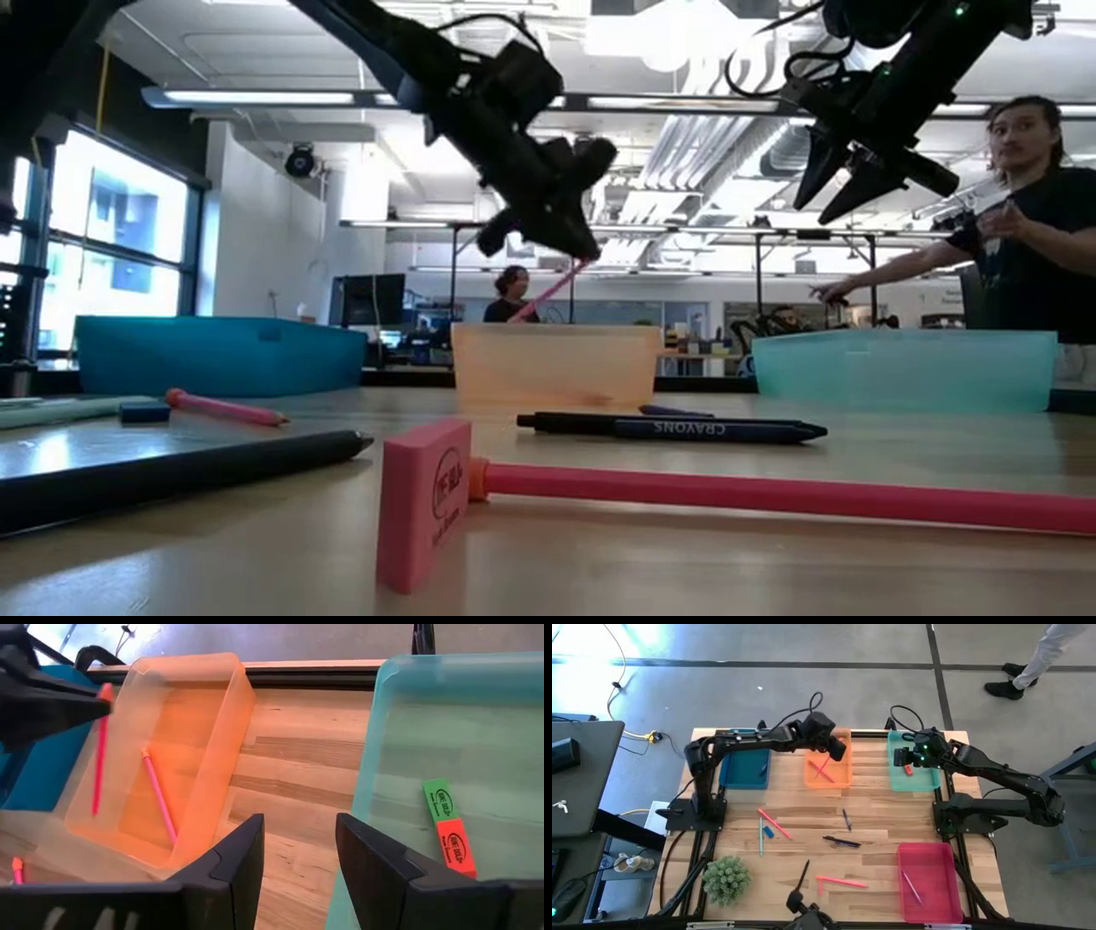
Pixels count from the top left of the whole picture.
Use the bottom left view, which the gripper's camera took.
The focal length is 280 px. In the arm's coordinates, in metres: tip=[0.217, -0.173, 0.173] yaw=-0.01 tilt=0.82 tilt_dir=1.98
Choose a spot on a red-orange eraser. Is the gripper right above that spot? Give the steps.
Red-orange eraser: at (457, 846)
Going straight down, the gripper lands at: (364, 859)
Gap right in the image ~ 0.079 m
Gap up in the image ~ 0.007 m
Image right, in the arm's axes = (cos(yaw), sin(yaw)) = (cos(-0.01), sin(-0.01)) = (1.000, -0.010)
Image up, in the arm's axes = (-sin(yaw), cos(yaw)) = (0.010, 1.000)
Move = gap right * image right + gap up * image up = 0.079 * (1.000, -0.010) + 0.007 * (0.010, 1.000) = (0.079, 0.006) m
Target = tip + move = (0.217, -0.173) + (0.079, 0.006) = (0.296, -0.167) m
Distance to move = sqrt(0.079**2 + 0.006**2) = 0.079 m
Lined up (within 0.02 m)? 0.079 >= 0.02, so no
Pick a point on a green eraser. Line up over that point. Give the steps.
Green eraser: at (438, 801)
Going straight down, the gripper lands at: (364, 859)
Gap right in the image ~ 0.073 m
Gap up in the image ~ 0.049 m
Image right, in the arm's axes = (cos(yaw), sin(yaw)) = (cos(-0.01), sin(-0.01)) = (1.000, -0.010)
Image up, in the arm's axes = (-sin(yaw), cos(yaw)) = (0.010, 1.000)
Move = gap right * image right + gap up * image up = 0.073 * (1.000, -0.010) + 0.049 * (0.010, 1.000) = (0.073, 0.048) m
Target = tip + move = (0.217, -0.173) + (0.073, 0.048) = (0.290, -0.125) m
Distance to move = sqrt(0.073**2 + 0.048**2) = 0.087 m
Lined up before moving (within 0.02 m)? 0.087 >= 0.02, so no
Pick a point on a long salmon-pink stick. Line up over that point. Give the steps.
Long salmon-pink stick: at (100, 759)
Going straight down, the gripper lands at: (364, 859)
Gap right in the image ~ -0.294 m
Gap up in the image ~ 0.122 m
Image right, in the arm's axes = (cos(yaw), sin(yaw)) = (cos(-0.01), sin(-0.01)) = (1.000, -0.010)
Image up, in the arm's axes = (-sin(yaw), cos(yaw)) = (0.010, 1.000)
Move = gap right * image right + gap up * image up = -0.294 * (1.000, -0.010) + 0.122 * (0.010, 1.000) = (-0.293, 0.125) m
Target = tip + move = (0.217, -0.173) + (-0.293, 0.125) = (-0.076, -0.048) m
Distance to move = sqrt((-0.293)**2 + 0.125**2) = 0.319 m
Lined up before moving (within 0.02 m)? 0.319 >= 0.02, so no
